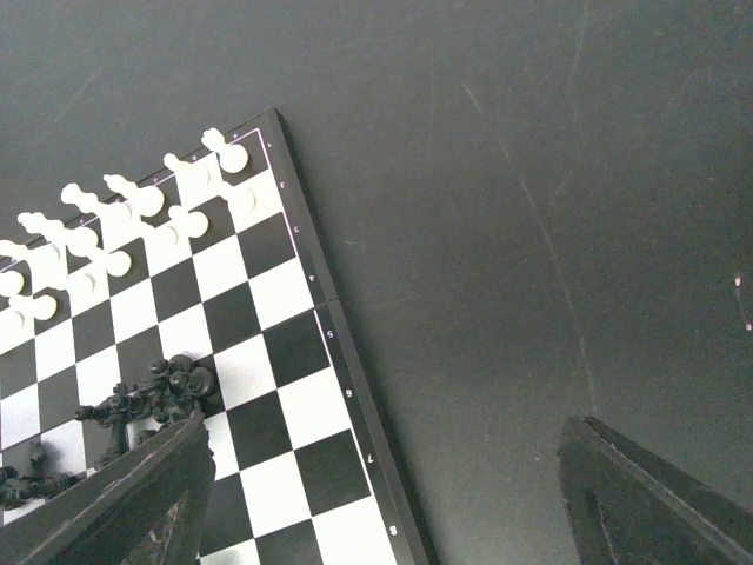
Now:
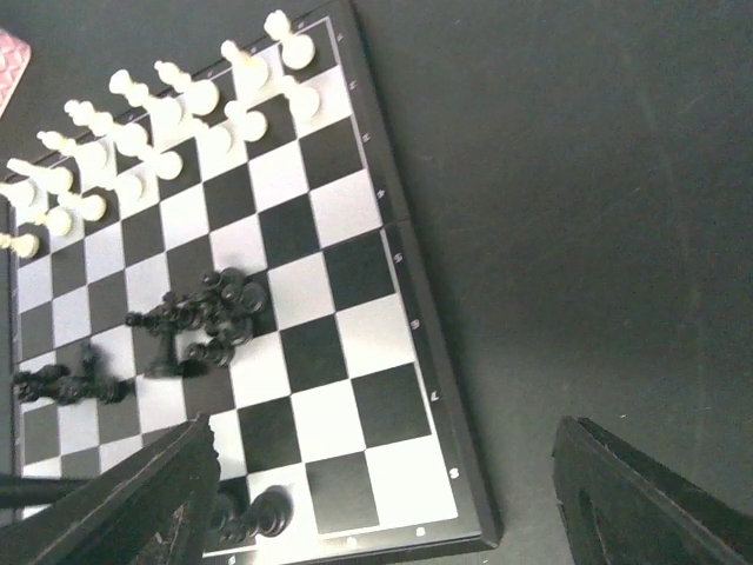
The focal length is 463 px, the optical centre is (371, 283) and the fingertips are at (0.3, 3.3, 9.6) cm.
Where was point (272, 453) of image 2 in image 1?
[224, 532]
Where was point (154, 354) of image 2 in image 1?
[105, 446]
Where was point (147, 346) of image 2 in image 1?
[98, 439]
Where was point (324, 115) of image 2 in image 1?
[258, 212]
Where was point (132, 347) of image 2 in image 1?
[82, 442]
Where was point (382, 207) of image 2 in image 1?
[314, 290]
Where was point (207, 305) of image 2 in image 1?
[156, 393]
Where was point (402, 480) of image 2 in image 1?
[347, 544]
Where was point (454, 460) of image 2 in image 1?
[392, 518]
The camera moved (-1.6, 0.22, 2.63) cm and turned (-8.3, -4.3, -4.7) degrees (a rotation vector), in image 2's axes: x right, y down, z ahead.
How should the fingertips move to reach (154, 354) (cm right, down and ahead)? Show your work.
In image 1: (105, 446)
Lens distortion: small
Corrected for the turn = (105, 446) rotated by (8.3, 4.3, 4.7) degrees = (149, 350)
Shift in x = 149 − 154 = -5 px, too small to triangulate
Depth ≈ 25.2 cm
Right of the camera = (x − centre x) × depth ÷ focal length = (154 − 371) × 25.2 ÷ 463 = -11.8 cm
Down from the camera = (y − centre y) × depth ÷ focal length = (354 − 283) × 25.2 ÷ 463 = 3.9 cm
Offset = (right, down, depth) − fingertips = (-11.8, 3.9, 25.2) − (0.3, 3.3, 9.6) = (-12.1, 0.6, 15.6) cm
Between the fingers? no
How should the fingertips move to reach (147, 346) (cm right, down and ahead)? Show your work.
In image 1: (98, 439)
Lens distortion: small
Corrected for the turn = (98, 439) rotated by (8.3, 4.3, 4.7) degrees = (143, 343)
Shift in x = 143 − 147 = -4 px, too small to triangulate
Depth ≈ 25.5 cm
Right of the camera ≈ -12.5 cm
Down from the camera ≈ 3.5 cm
Offset = (right, down, depth) − fingertips = (-12.5, 3.5, 25.5) − (0.3, 3.3, 9.6) = (-12.8, 0.2, 15.9) cm
Between the fingers? no
